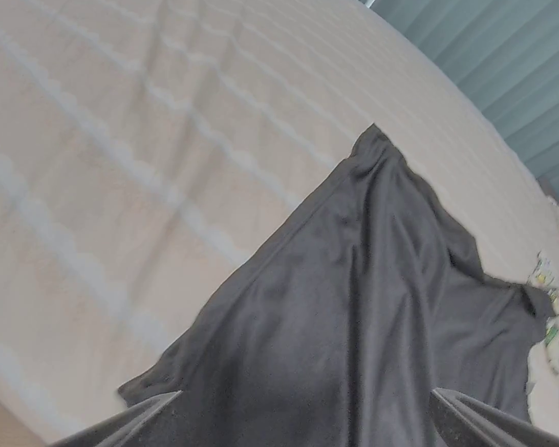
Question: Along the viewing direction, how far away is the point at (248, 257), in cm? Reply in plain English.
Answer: The camera sees the point at (248, 257) at a depth of 19.1 cm.

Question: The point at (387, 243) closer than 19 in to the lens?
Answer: Yep.

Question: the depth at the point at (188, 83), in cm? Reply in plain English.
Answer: Looking through the camera, the point at (188, 83) is about 25.5 cm away.

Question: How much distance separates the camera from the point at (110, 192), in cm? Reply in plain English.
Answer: The camera is separated from the point at (110, 192) by 17.4 cm.

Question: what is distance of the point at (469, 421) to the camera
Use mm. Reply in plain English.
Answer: The point at (469, 421) lies at roughly 51 mm from the camera.

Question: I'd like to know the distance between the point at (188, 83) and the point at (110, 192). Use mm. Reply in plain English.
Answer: The distance from the point at (188, 83) to the point at (110, 192) is 146 mm.

